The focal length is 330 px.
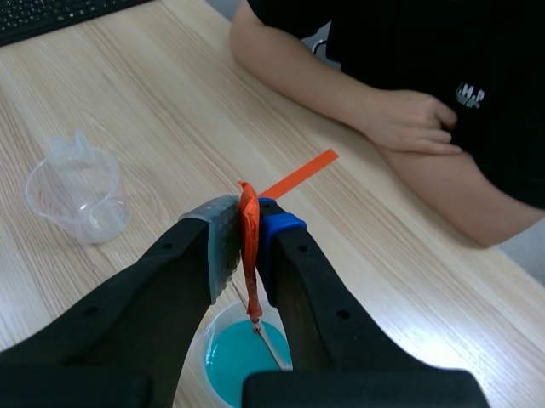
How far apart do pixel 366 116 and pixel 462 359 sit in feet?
1.071

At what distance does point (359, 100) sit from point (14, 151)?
0.495 meters

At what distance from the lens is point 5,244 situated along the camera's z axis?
402mm

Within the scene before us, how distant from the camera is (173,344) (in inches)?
3.39

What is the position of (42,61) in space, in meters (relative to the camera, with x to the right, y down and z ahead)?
(-0.399, -0.240, 0.557)

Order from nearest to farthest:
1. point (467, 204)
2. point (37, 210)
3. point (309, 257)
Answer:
point (309, 257), point (37, 210), point (467, 204)

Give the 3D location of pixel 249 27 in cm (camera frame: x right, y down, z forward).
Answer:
(-4.3, -27.1, 51.2)

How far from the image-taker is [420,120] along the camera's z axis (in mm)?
431

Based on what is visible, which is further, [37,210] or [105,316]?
[37,210]

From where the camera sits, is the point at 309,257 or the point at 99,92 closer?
the point at 309,257

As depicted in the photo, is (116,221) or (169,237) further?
(116,221)

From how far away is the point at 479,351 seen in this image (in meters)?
0.383

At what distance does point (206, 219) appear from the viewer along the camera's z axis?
10.2cm

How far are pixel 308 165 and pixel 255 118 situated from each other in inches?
4.71

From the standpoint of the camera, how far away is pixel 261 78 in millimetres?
557

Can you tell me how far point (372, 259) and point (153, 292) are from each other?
389mm

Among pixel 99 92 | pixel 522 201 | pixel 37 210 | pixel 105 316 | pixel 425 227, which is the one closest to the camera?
pixel 105 316

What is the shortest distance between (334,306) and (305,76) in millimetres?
474

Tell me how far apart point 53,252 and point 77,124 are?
20.6cm

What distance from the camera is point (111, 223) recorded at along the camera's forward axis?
387 mm

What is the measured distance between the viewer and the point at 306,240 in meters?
0.094

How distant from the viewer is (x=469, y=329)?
0.394 m

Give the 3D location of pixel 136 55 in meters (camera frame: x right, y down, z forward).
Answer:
(-0.248, -0.260, 0.582)
